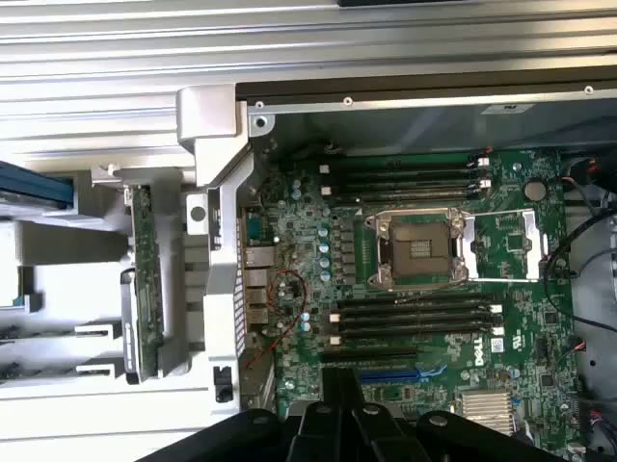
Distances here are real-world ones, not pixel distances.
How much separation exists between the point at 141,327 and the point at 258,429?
0.781ft

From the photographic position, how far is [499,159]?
0.366 m

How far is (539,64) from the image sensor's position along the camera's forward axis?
386 mm

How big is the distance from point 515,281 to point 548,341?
0.081 m

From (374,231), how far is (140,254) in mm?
208

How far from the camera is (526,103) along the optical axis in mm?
242

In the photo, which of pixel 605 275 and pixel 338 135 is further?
pixel 605 275

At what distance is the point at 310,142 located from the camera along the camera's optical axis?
0.310 meters

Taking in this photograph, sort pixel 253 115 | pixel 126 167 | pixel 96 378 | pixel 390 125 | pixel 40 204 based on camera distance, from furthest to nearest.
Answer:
pixel 126 167 → pixel 96 378 → pixel 40 204 → pixel 390 125 → pixel 253 115

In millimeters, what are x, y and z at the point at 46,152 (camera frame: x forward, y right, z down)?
(386, -269, -86)

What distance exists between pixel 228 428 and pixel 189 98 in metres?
0.180

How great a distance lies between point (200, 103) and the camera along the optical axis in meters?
0.214

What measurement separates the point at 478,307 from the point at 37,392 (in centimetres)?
44.0

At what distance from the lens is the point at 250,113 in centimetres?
21.5

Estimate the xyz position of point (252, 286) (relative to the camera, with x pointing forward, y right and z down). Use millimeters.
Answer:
(337, -49, 45)

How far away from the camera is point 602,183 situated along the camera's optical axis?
35.1cm

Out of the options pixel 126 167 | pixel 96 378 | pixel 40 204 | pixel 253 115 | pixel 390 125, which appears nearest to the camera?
pixel 253 115

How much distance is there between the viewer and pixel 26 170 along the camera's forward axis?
0.289 meters

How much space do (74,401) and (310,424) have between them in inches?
14.80

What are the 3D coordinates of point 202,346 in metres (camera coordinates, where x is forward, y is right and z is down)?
(0.376, -0.104, 0.111)

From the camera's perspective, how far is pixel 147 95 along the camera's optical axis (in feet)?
1.278

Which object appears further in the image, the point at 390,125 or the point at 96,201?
the point at 96,201
